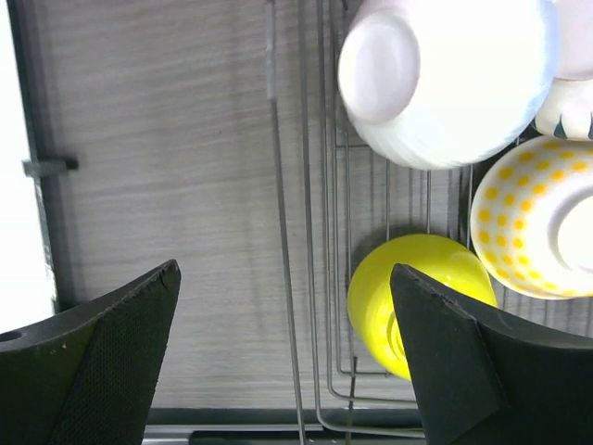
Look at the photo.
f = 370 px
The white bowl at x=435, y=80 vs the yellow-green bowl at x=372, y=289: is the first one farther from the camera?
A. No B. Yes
A
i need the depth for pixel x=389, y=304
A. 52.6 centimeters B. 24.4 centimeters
B
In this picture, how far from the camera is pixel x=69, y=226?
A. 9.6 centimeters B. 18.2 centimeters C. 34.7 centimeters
C
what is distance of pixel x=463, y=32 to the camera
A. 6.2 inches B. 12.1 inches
A
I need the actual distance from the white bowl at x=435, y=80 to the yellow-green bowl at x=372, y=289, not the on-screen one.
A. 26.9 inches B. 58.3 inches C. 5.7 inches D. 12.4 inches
C
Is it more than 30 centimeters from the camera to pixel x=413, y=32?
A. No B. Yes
A
